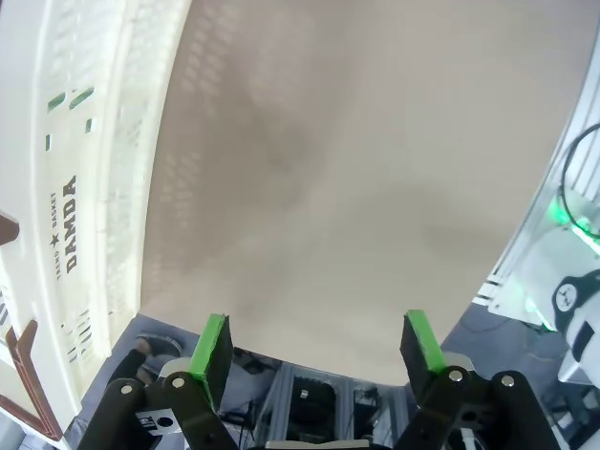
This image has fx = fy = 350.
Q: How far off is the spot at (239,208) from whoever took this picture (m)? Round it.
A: 0.32m
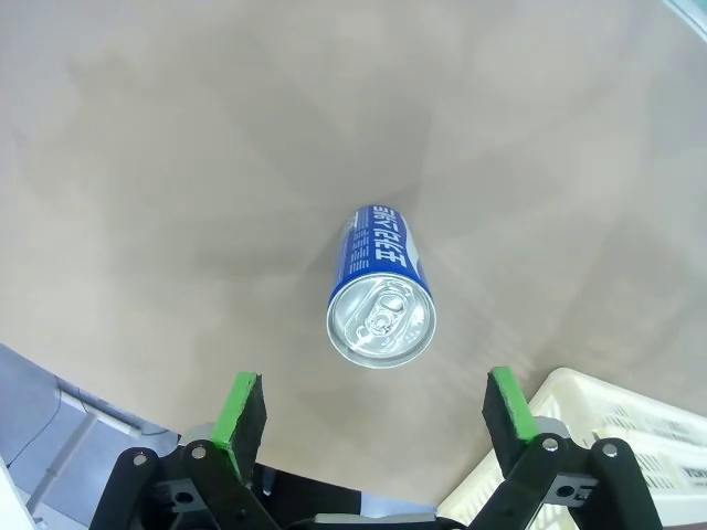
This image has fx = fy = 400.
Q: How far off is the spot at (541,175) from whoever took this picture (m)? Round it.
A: 0.28m
